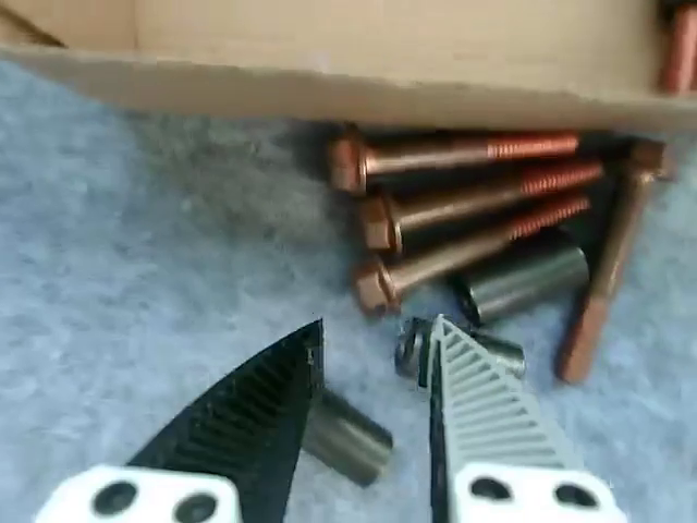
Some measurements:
Give me the depth of the cardboard box @ column 327, row 55.
[a] 578 mm
[b] 275 mm
[c] 62 mm
[d] 131 mm
-> d
Is the spot at column 433, row 352 out past 200 mm from the camera?
[a] No
[b] Yes
-> a
Along the viewing direction, how far away is the spot at column 251, row 190?
[a] 131 mm
[b] 72 mm
-> a
How far is the spot at column 474, row 209 from where the picture was taken?
[a] 130 mm
[b] 86 mm
-> a
how far away is the spot at column 288, row 25 from the cardboard box @ column 327, row 55
-> 12 mm.
From the camera's point of view, is the spot at column 463, row 189 more than 300 mm away?
[a] Yes
[b] No
-> b
Let me know the depth of the spot at column 461, row 144.
[a] 59 mm
[b] 127 mm
[c] 28 mm
-> b
How far away from the viewer does the spot at column 288, row 25 sit?
[a] 129 mm
[b] 68 mm
-> a
